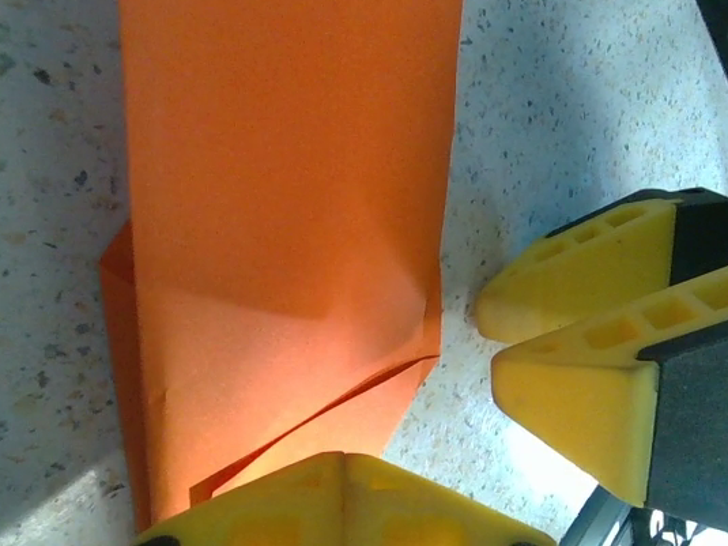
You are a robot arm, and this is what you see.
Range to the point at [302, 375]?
12.5 centimeters
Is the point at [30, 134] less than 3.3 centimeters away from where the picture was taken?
no
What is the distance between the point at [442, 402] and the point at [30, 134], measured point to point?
13.3 centimeters
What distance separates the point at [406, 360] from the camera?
15.2 centimeters
